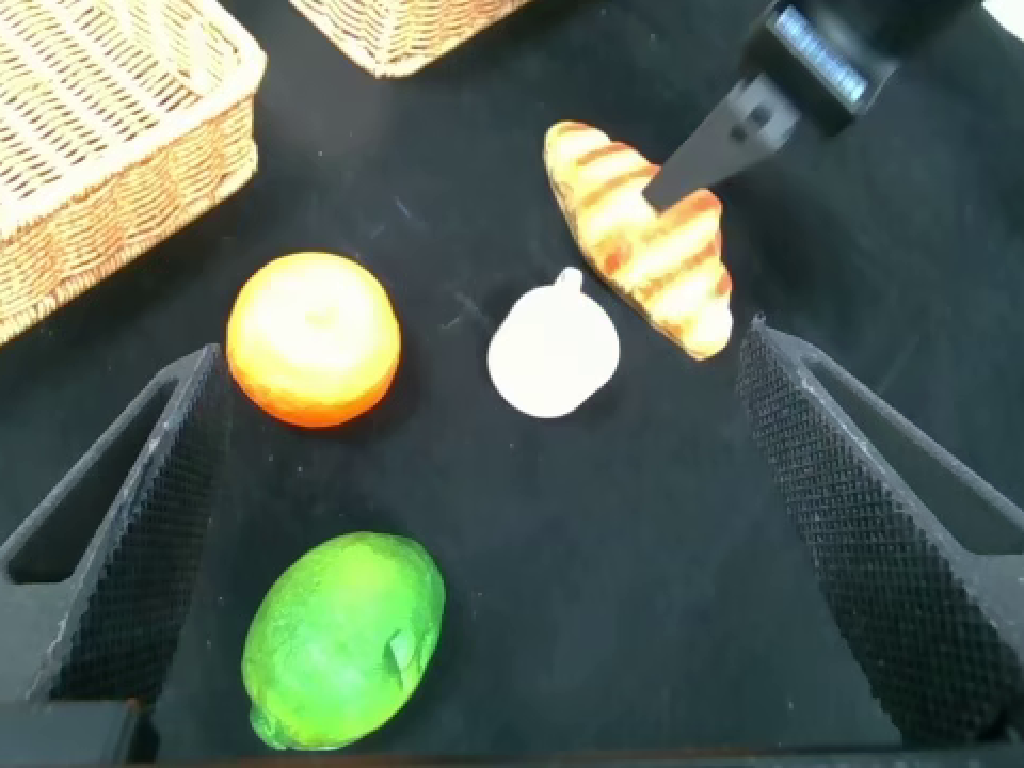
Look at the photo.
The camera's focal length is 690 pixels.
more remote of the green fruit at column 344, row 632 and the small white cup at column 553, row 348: The small white cup.
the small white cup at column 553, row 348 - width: 6.2 cm.
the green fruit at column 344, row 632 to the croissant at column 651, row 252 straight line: 24.3 cm.
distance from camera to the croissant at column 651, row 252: 35.5 cm.
